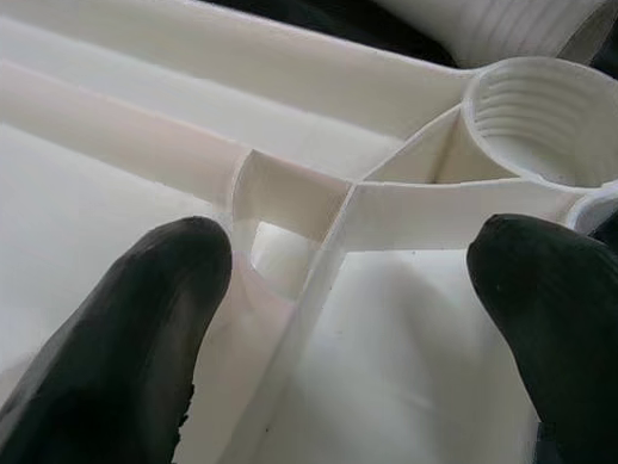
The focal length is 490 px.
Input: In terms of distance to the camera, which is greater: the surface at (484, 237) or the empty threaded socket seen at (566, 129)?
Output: the empty threaded socket seen at (566, 129)
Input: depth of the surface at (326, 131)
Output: 16.6 cm
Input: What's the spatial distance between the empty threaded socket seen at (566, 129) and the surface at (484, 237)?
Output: 7.5 cm
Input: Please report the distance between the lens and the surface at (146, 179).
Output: 15.9 cm
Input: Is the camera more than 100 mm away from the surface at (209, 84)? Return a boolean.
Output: true
